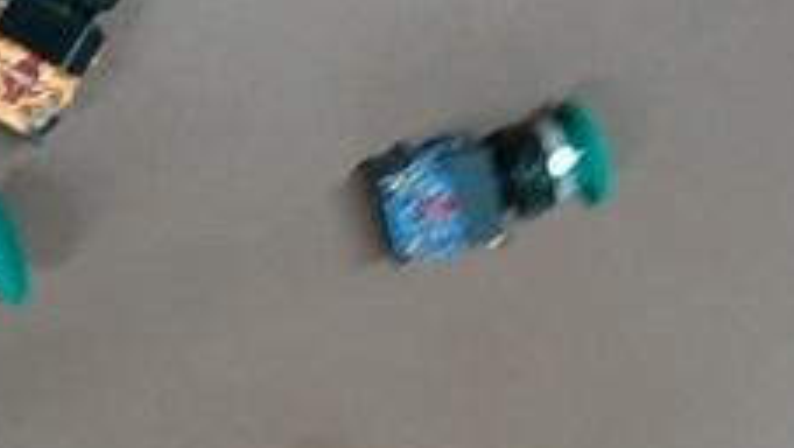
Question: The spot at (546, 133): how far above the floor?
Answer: 21 millimeters

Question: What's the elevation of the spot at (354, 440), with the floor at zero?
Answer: 0 millimeters

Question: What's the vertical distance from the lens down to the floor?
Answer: 443 millimeters

